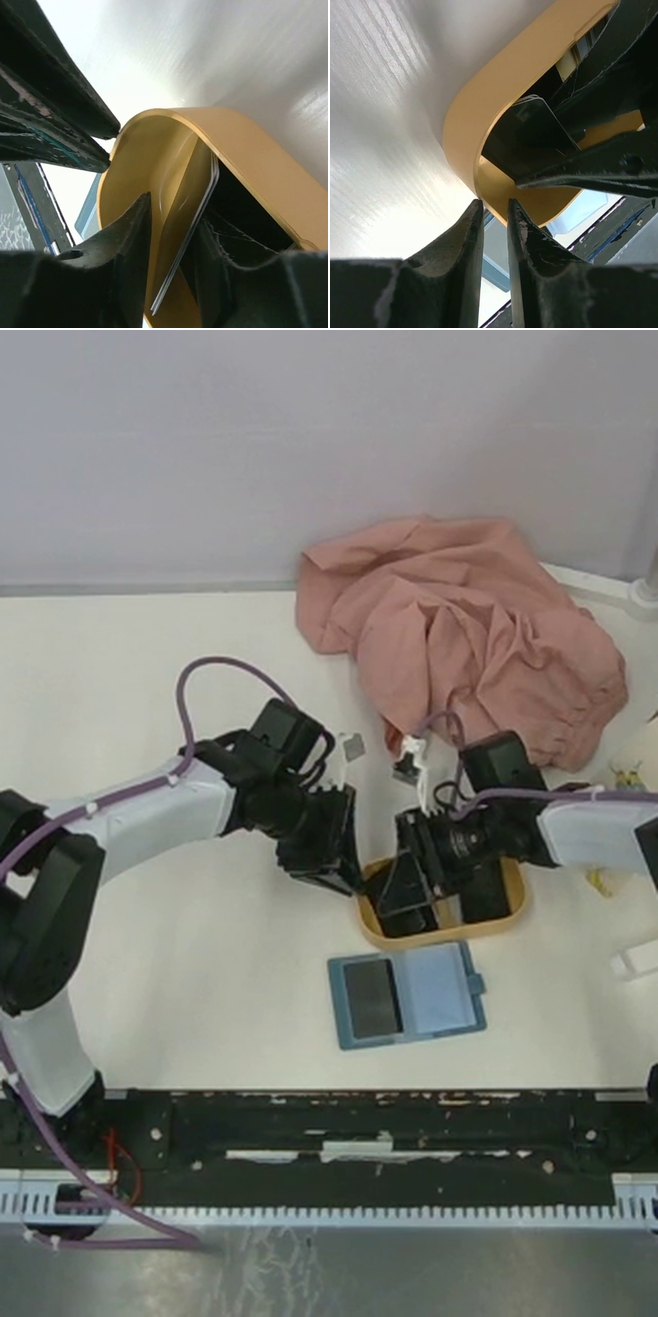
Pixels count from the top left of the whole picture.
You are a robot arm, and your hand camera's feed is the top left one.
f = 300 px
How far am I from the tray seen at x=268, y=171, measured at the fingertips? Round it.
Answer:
6 cm
